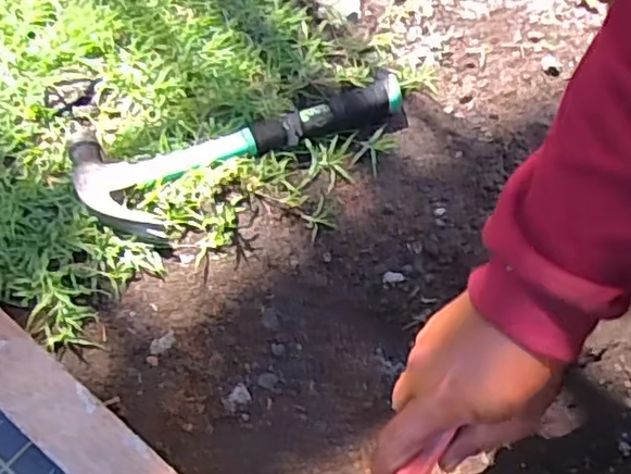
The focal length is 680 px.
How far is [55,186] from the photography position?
59.2 cm

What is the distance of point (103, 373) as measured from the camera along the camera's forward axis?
20.82 inches

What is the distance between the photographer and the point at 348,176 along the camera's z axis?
2.055 ft

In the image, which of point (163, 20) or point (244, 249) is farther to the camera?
point (163, 20)

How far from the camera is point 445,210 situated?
61.2cm

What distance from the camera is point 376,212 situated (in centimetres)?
61.0

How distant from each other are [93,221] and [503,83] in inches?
16.98

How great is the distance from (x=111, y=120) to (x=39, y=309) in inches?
7.71

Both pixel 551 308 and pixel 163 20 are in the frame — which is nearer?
pixel 551 308

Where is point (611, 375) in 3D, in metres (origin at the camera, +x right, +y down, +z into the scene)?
(0.243, 0.114, 0.554)

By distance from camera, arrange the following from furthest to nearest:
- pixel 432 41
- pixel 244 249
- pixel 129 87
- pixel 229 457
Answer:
pixel 432 41 → pixel 129 87 → pixel 244 249 → pixel 229 457

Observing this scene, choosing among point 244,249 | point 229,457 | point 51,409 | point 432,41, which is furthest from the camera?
point 432,41

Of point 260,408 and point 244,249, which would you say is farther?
point 244,249

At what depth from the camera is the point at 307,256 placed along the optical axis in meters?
0.585

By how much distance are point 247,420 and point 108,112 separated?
0.319 metres

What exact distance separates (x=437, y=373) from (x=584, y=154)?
136 mm

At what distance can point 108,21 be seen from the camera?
68.4 centimetres

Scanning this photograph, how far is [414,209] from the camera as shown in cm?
61.2

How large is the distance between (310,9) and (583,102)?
1.505ft

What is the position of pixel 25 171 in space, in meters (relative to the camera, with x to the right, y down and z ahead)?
(-0.258, -0.059, 0.603)

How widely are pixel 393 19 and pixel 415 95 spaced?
112mm

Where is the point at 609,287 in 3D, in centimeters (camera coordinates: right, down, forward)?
(14.7, 2.5, 33.8)

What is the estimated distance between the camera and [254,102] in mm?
640
